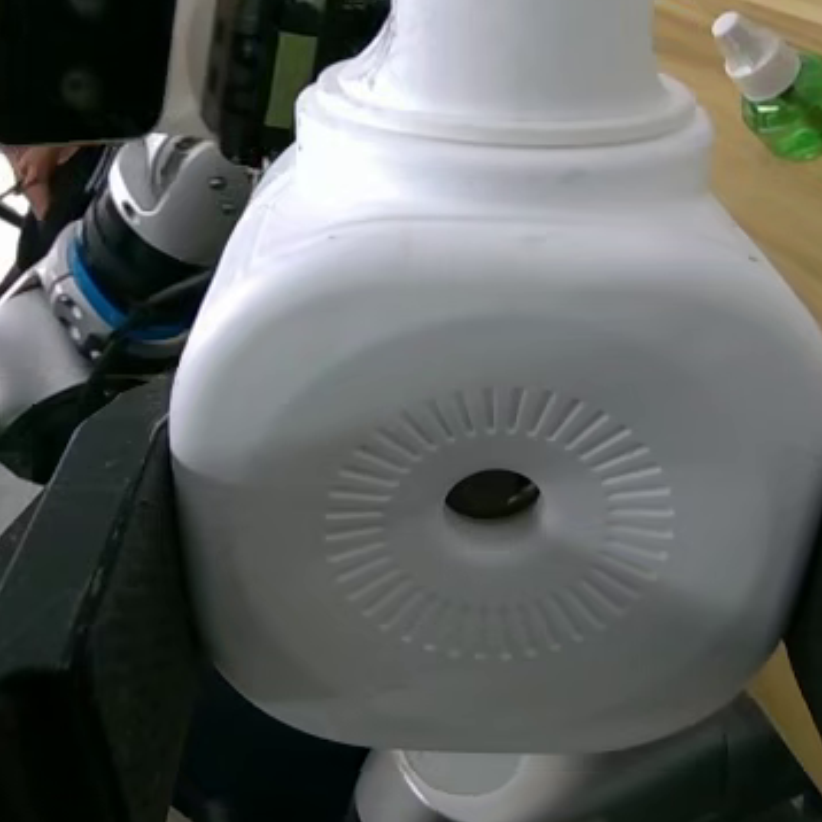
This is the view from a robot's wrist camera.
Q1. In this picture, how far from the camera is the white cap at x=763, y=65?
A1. 0.383 m

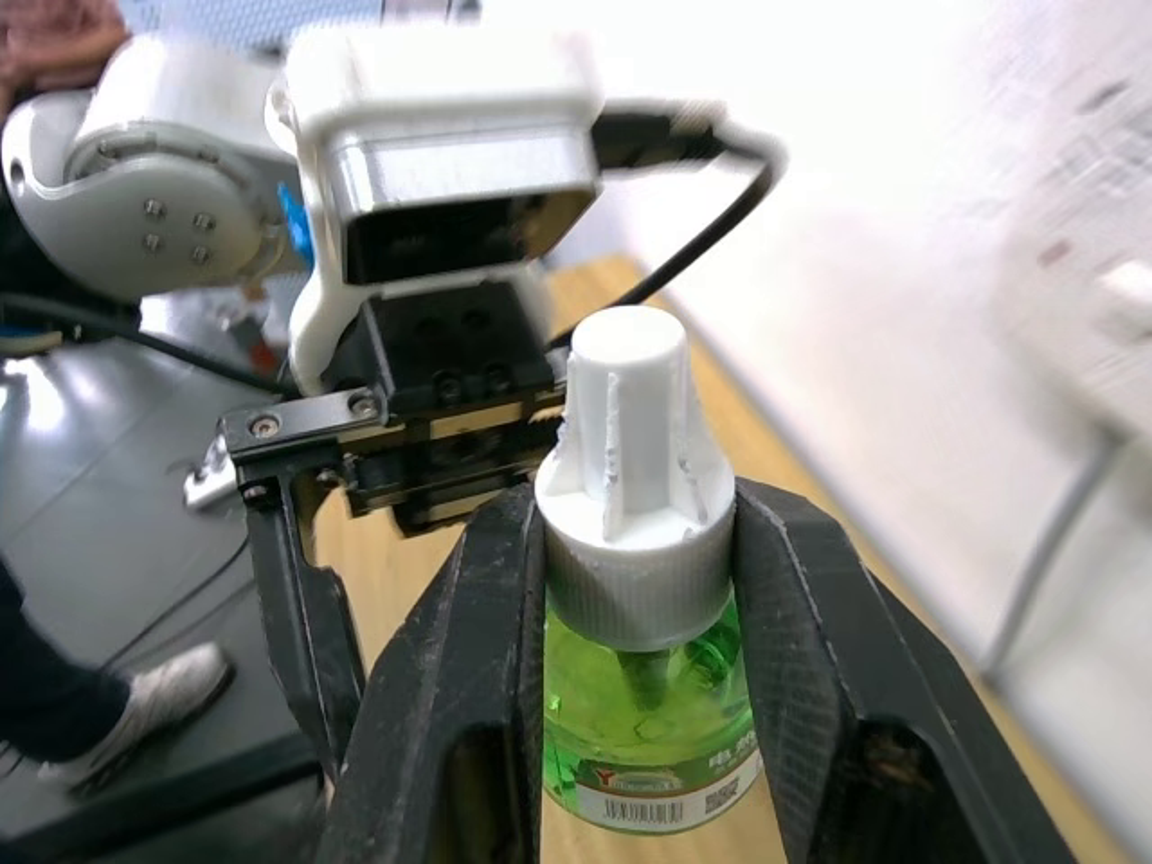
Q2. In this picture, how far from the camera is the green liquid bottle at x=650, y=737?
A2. 0.097 m

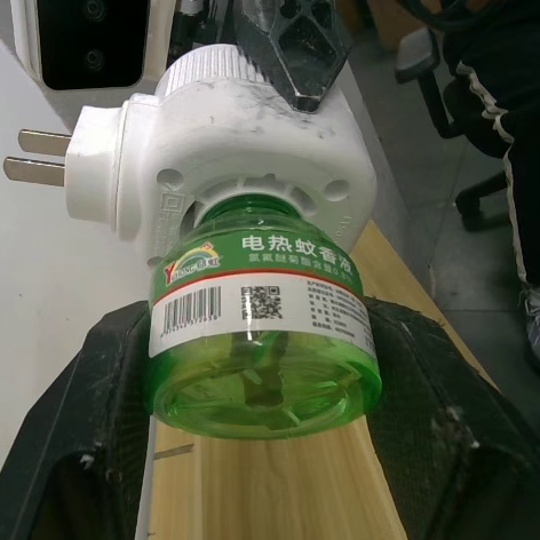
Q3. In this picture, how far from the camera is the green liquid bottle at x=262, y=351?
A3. 0.065 m

